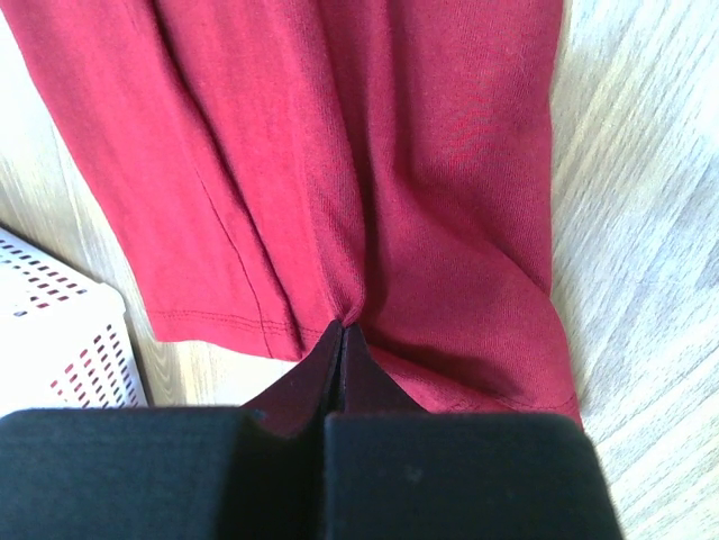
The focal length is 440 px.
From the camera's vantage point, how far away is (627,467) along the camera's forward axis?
0.636ft

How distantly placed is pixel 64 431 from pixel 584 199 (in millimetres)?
151

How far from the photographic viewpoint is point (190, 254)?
25.6cm

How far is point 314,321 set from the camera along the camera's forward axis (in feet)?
0.780

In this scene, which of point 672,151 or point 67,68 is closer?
point 672,151

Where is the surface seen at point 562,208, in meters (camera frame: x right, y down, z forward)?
(0.068, -0.023, 0.149)

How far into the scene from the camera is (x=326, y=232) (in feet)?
0.526

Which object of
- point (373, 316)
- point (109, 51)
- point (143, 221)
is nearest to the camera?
point (373, 316)

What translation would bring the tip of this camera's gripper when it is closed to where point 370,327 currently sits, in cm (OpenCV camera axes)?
(1.0, 0.3, 3.2)

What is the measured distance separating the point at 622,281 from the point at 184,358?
30.5 cm

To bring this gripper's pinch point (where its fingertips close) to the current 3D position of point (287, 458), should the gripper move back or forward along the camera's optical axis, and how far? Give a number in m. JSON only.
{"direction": "back", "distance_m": 0.103}

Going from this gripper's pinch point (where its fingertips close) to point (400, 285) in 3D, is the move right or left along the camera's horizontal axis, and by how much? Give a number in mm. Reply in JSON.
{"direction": "right", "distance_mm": 21}

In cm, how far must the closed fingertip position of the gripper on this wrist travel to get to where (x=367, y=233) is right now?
4.0

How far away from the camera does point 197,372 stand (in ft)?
1.133

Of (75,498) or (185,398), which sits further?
(185,398)

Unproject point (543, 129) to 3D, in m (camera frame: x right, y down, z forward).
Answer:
(0.056, -0.045, 0.135)

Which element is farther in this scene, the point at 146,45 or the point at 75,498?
the point at 146,45

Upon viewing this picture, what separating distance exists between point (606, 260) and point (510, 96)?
66 millimetres

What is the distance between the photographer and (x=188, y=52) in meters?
0.184

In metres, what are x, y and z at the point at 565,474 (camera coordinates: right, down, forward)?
(0.014, 0.014, 0.030)

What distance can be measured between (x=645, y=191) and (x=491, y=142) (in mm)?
49

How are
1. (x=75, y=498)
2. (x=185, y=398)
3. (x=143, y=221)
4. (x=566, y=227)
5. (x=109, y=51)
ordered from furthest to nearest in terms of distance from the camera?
(x=185, y=398)
(x=143, y=221)
(x=109, y=51)
(x=566, y=227)
(x=75, y=498)

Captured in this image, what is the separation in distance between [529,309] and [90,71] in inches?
9.15

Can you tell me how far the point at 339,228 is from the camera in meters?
0.160

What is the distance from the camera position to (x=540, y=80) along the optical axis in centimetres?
12.7

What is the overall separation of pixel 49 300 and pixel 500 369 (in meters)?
0.302

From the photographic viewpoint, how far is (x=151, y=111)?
211mm
